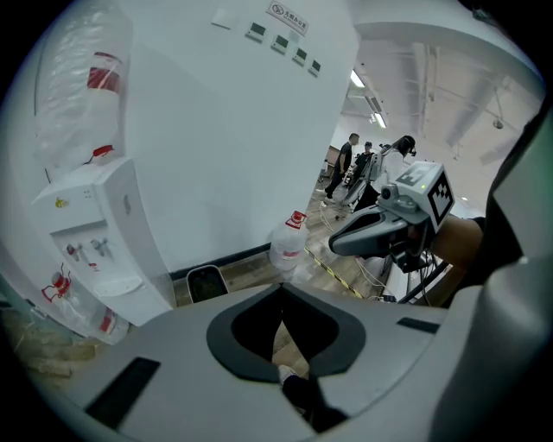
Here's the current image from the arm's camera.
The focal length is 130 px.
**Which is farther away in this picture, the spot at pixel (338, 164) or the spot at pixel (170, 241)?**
the spot at pixel (338, 164)

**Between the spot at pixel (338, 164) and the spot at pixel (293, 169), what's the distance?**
279.5 centimetres

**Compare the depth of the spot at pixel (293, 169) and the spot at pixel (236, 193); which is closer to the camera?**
the spot at pixel (236, 193)

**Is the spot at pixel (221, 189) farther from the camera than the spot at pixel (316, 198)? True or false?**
false

